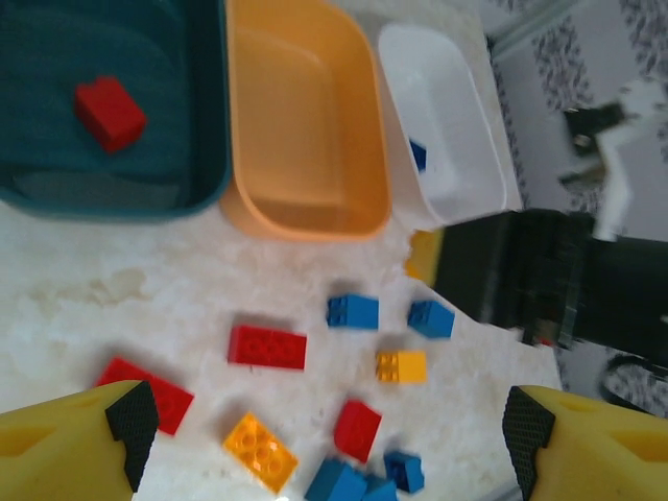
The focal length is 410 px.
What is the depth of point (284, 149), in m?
0.416
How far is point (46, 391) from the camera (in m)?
0.272
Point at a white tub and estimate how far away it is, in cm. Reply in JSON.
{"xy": [475, 115], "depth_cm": 53.0}
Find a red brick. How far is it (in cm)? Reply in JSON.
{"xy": [108, 112], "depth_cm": 29.8}
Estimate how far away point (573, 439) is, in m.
0.070
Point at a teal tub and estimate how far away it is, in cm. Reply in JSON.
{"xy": [217, 104], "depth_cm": 32.7}
